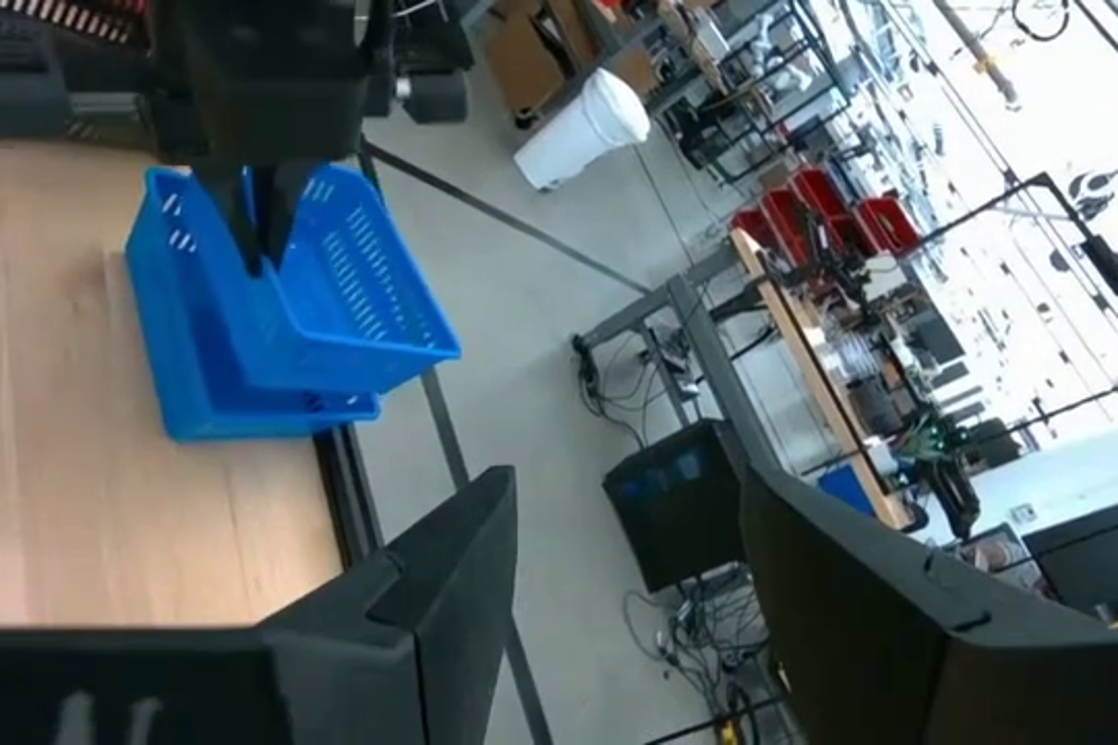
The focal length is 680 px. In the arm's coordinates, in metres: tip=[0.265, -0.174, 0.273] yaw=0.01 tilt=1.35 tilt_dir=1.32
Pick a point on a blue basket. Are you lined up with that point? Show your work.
Blue basket: at (319, 296)
Where the gripper would land if lowered straight down: below the picture
Error right in the picture ≈ 0.007 m
Error up in the picture ≈ 0.286 m
Picture right, in the arm's axes = (cos(yaw), sin(yaw)) = (cos(0.01), sin(0.01)) = (1.000, 0.010)
Picture up, in the arm's axes = (-sin(yaw), cos(yaw)) = (-0.010, 1.000)
Move = error right · picture right + error up · picture up = 0.007 · (1.000, 0.010) + 0.286 · (-0.010, 1.000) = (0.004, 0.286) m
New position = tip + move = (0.265, -0.174) + (0.004, 0.286) = (0.269, 0.112) m
Distance to move = √(0.004² + 0.286²) = 0.286 m
Lined up (within 0.02 m)? 0.286 ≥ 0.02, so no
